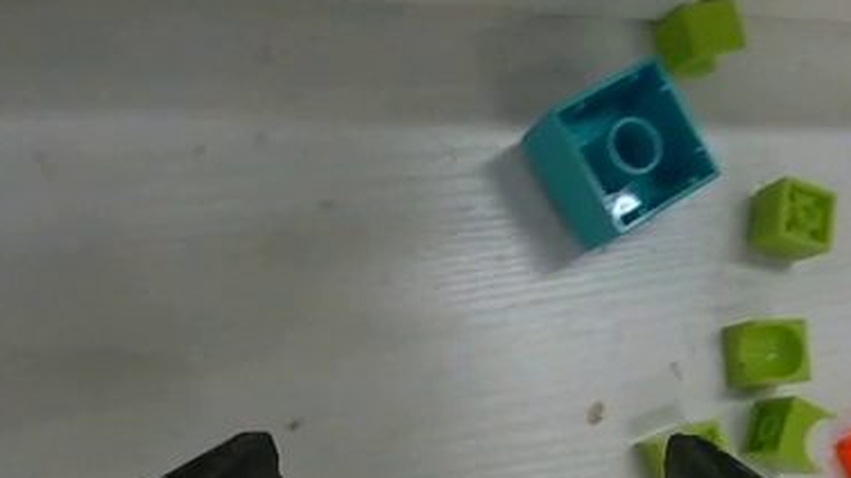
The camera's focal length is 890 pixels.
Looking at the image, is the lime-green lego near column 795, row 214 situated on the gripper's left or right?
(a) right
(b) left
a
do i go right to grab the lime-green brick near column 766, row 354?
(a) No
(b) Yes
b
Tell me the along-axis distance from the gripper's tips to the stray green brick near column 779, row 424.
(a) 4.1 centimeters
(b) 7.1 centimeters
a
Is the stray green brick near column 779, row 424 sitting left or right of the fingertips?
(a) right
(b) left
a
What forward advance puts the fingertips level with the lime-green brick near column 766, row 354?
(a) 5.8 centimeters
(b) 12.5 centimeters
a
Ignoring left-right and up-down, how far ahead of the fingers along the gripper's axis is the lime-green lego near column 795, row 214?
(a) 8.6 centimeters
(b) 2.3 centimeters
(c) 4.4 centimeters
a
